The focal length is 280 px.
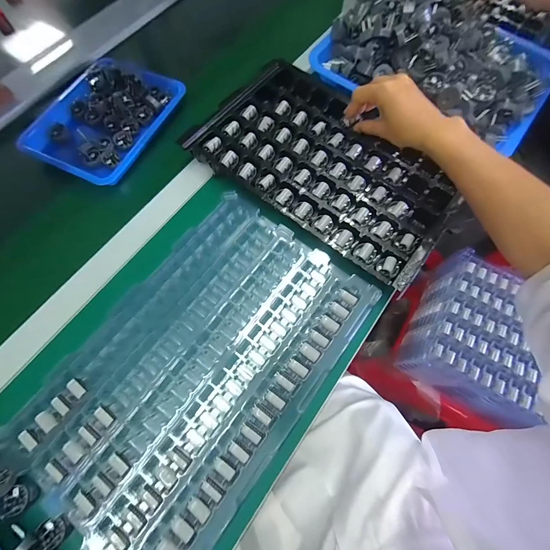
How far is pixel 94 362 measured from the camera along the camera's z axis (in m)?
0.31

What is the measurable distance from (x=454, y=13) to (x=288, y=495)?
721 mm

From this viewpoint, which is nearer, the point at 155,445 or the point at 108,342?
the point at 155,445

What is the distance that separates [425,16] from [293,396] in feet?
1.68

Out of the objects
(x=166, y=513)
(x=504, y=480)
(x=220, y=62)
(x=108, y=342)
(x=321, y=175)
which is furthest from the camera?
(x=220, y=62)

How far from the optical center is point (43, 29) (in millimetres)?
661

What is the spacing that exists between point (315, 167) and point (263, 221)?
10.5 cm

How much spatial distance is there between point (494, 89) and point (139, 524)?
0.66m

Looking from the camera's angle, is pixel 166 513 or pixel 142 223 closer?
pixel 166 513

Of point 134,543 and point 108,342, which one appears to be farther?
point 108,342

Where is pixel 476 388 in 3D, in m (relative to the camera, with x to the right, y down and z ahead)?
(0.318, 0.178, 0.445)

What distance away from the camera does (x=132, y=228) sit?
0.38 meters

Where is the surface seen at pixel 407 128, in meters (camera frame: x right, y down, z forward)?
(0.153, -0.169, 0.327)

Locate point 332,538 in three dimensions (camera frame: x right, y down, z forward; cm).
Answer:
(6.9, 31.2, 33.5)

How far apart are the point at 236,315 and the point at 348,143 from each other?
0.948ft

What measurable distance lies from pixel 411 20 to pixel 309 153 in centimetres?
22.1

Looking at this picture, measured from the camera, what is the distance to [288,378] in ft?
0.99

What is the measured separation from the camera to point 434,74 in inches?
15.06

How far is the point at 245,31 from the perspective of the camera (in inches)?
25.99

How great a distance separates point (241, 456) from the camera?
277 millimetres

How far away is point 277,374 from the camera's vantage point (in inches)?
11.95

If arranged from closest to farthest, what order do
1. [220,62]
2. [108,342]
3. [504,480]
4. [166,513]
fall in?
[504,480], [166,513], [108,342], [220,62]

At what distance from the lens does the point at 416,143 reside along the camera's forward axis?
0.33 meters
